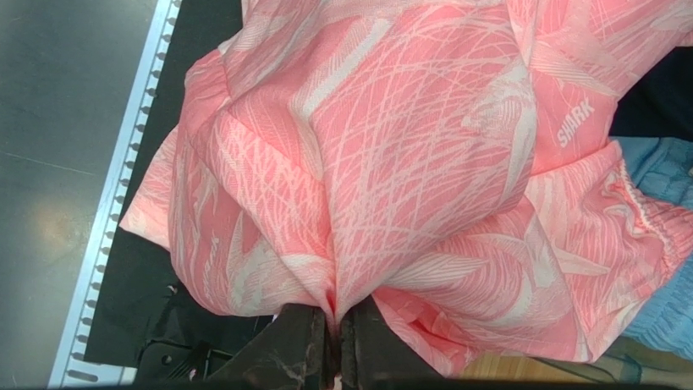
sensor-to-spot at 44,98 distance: 0.316 m.
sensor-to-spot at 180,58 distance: 0.325 m.
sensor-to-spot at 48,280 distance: 0.317 m.
